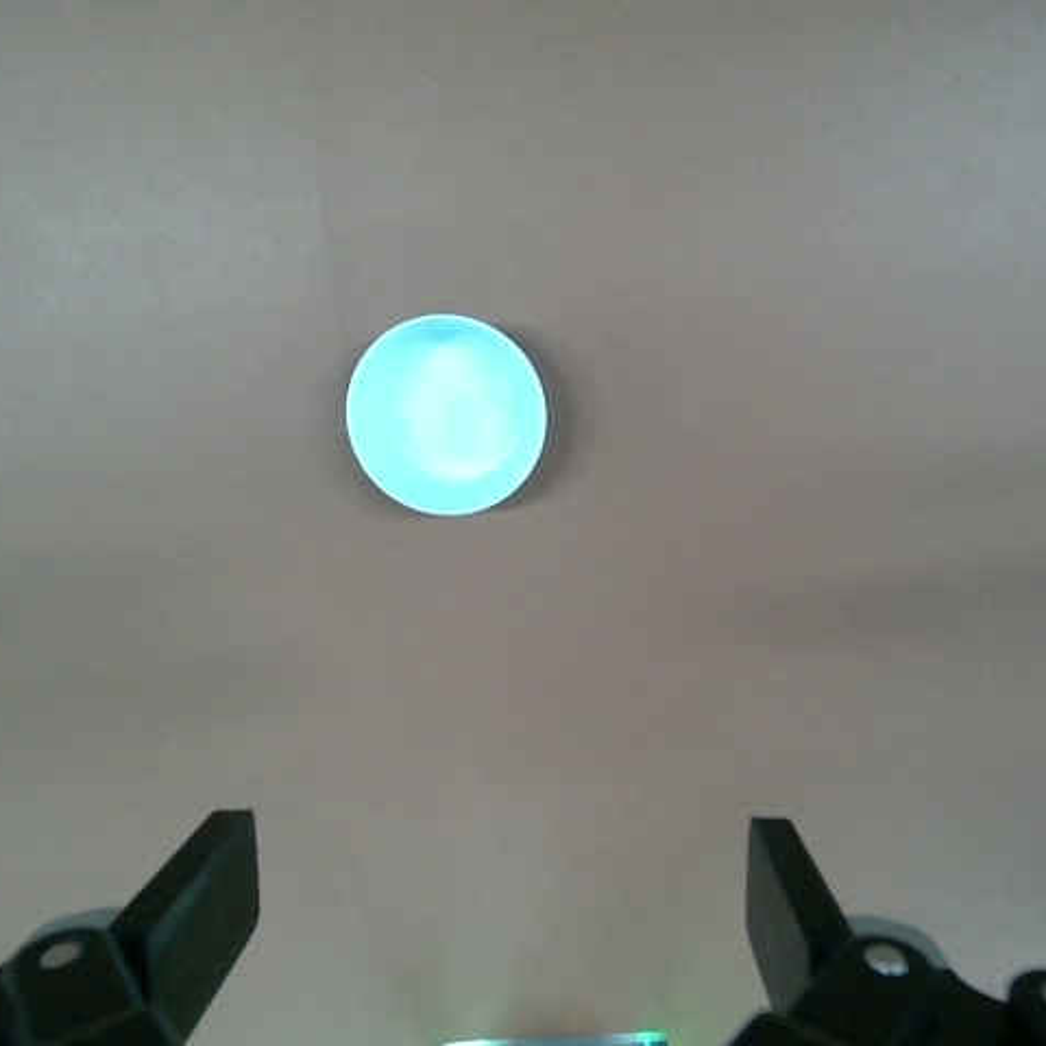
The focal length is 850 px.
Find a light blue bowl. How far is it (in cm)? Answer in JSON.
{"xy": [445, 402], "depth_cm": 54.3}
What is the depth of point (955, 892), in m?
0.630
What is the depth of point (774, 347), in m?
0.531
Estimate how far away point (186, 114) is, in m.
0.500
